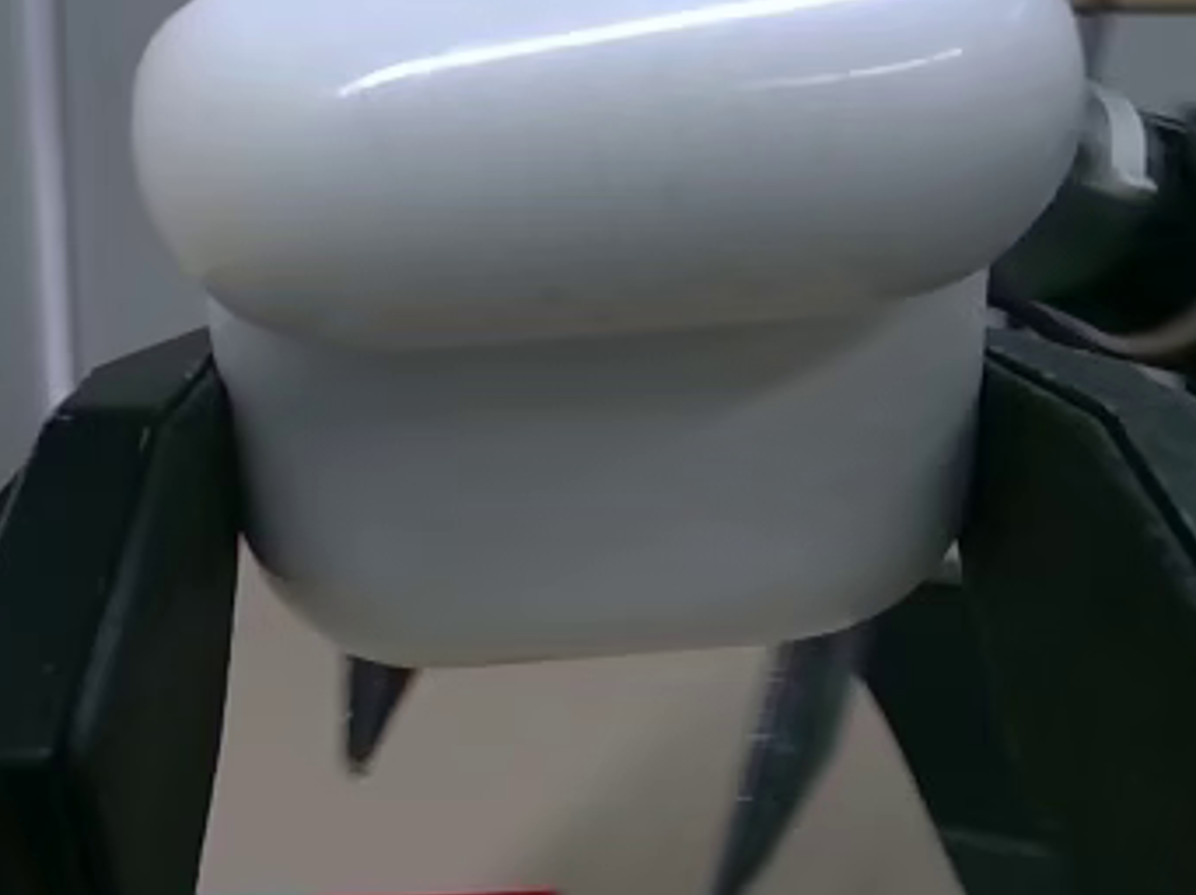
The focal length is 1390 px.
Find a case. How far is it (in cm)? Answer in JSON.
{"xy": [606, 281], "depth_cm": 7.4}
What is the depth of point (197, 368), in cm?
9.2
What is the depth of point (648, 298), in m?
0.075
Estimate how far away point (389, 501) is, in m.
0.088
